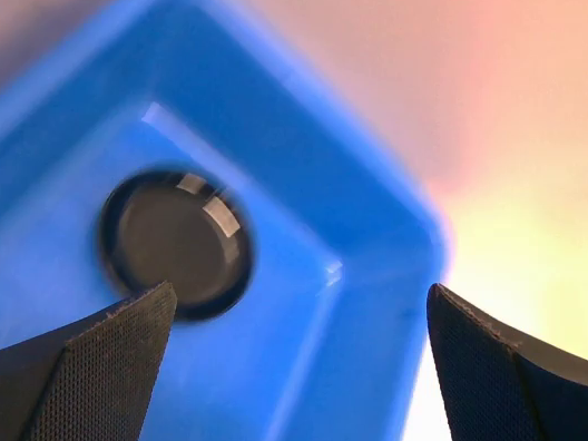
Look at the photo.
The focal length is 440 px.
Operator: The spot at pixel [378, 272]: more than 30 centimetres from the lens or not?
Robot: Yes.
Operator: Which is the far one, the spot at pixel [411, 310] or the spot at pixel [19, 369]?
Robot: The spot at pixel [411, 310].
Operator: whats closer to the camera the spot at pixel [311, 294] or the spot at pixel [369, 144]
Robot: The spot at pixel [369, 144].
